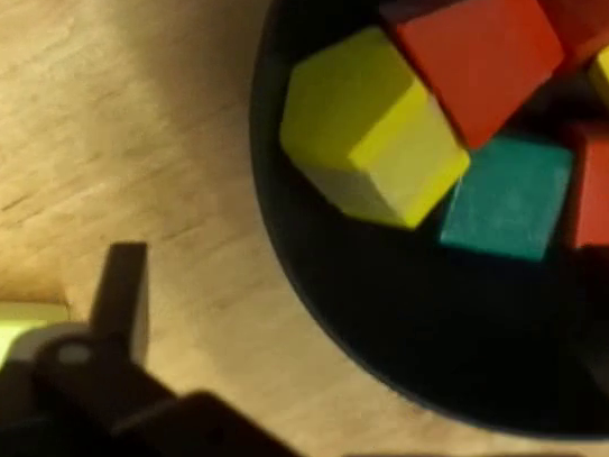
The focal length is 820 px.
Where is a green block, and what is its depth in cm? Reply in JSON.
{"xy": [504, 207], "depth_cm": 23.3}
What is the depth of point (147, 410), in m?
0.097
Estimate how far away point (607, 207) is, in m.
0.228
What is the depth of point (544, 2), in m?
0.212
